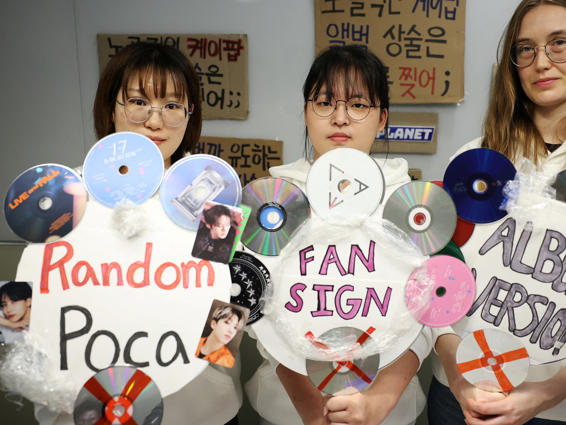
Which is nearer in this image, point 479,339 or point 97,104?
point 479,339

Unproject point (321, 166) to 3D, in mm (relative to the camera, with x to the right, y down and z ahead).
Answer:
(58, -68, 663)

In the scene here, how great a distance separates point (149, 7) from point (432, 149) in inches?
43.0

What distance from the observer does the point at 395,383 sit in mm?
772

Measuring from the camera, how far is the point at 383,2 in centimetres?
146

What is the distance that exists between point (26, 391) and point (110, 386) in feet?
0.38

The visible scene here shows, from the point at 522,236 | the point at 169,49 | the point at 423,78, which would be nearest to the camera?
the point at 522,236

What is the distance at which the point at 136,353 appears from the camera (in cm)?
66

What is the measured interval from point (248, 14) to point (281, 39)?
0.14 metres

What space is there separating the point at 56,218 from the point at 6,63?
1313mm

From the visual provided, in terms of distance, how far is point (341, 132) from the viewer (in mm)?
852

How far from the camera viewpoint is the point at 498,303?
0.65 metres

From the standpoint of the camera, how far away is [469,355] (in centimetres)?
67

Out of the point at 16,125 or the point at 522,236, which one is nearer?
the point at 522,236

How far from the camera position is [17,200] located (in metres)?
0.68

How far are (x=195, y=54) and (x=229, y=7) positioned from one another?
197 mm

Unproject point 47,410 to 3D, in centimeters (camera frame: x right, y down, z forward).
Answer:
(-34, 29, 71)

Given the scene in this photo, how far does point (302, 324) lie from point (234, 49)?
1.17 metres

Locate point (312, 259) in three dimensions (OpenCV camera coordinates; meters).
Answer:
(0.04, 0.07, 0.67)

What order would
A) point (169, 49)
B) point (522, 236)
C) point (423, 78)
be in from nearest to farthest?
point (522, 236) → point (169, 49) → point (423, 78)

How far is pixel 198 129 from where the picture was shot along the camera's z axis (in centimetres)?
105

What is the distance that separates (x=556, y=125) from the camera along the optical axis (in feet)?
2.82

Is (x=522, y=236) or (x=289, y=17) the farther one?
(x=289, y=17)
